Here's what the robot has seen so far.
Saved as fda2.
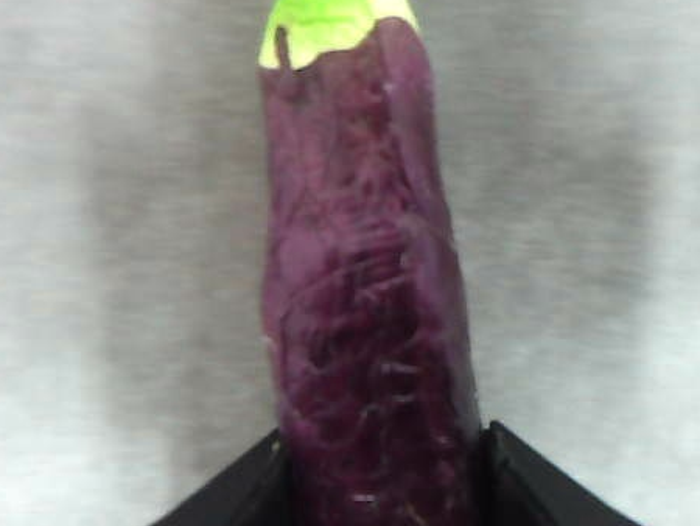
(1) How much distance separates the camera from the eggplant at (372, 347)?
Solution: 4.1 inches or so.
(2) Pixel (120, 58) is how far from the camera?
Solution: The camera is 5.5 inches from pixel (120, 58).
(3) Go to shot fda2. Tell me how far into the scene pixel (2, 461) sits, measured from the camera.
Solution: About 5.7 inches.
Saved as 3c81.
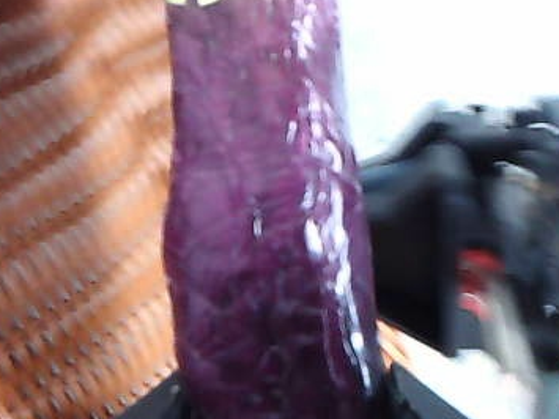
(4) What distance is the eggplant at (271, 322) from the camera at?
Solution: It's about 4.1 inches away.
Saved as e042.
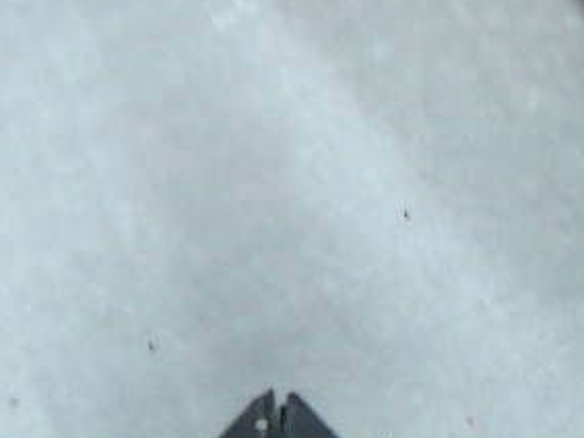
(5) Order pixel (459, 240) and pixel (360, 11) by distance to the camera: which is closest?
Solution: pixel (459, 240)
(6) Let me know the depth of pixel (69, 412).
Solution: That's 17.9 inches.
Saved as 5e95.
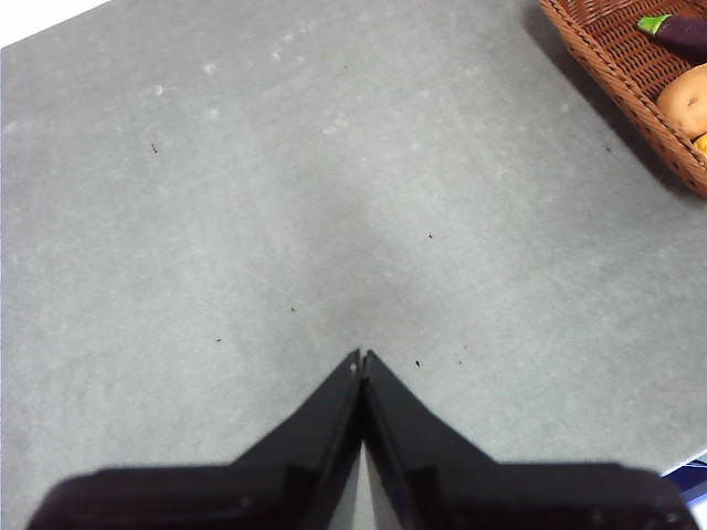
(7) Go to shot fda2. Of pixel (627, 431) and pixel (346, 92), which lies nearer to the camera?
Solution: That's pixel (346, 92).
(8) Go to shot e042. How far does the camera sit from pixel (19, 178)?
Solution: The depth is 20.6 inches.
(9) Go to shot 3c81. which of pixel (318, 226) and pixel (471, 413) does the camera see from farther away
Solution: Pixel (471, 413), it's more distant.
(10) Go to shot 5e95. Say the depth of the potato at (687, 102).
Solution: Roughly 17.0 inches.
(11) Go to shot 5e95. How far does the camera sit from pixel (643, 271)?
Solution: Somewhere near 16.9 inches.
